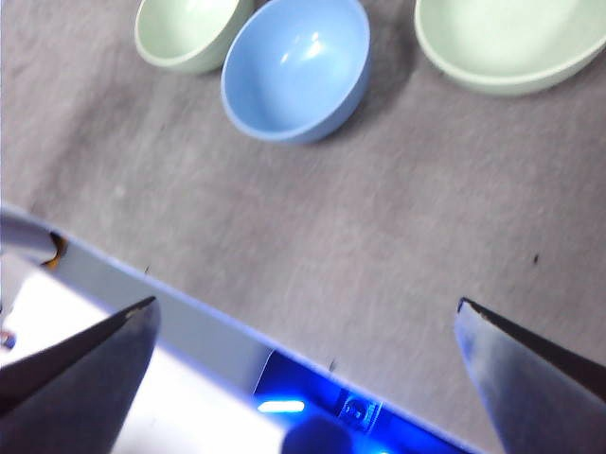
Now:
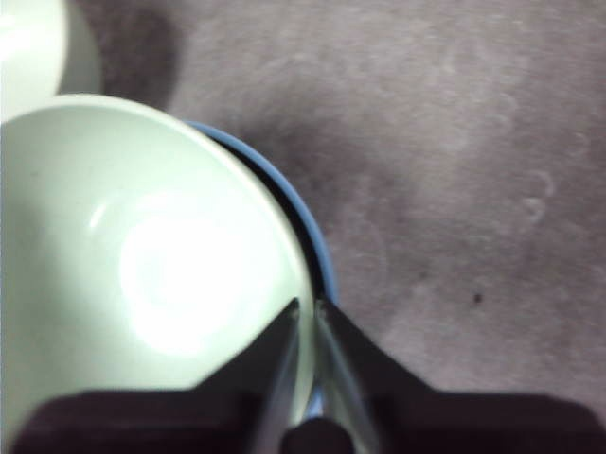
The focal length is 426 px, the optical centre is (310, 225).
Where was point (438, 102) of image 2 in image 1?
out of view
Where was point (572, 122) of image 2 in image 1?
out of view
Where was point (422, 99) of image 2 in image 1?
out of view
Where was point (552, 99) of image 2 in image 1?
out of view
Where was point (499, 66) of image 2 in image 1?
out of view
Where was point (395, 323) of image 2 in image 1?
[398, 96]
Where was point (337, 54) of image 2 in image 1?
out of view
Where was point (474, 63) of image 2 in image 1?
out of view
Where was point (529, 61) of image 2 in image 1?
out of view
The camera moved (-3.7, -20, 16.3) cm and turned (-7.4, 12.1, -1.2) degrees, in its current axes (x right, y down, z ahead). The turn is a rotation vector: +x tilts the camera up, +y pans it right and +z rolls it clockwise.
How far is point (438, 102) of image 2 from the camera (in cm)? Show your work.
Same point in image 1: out of view, so can't triangulate
Depth ≈ 20.0 cm
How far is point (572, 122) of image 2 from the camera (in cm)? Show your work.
Same point in image 1: out of view, so can't triangulate
Depth ≈ 18.5 cm
